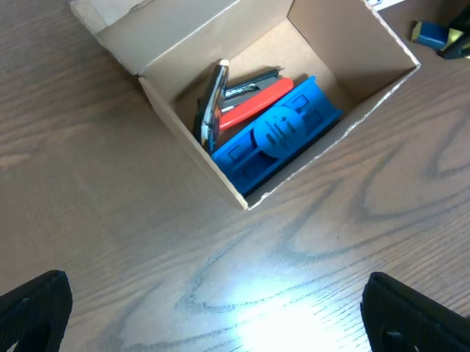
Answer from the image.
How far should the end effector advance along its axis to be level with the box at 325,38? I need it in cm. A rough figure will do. 29
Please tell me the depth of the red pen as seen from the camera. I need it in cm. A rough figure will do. 33
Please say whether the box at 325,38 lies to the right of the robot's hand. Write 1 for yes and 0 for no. 1
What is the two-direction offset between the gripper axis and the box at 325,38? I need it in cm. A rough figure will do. right 12 / up 6
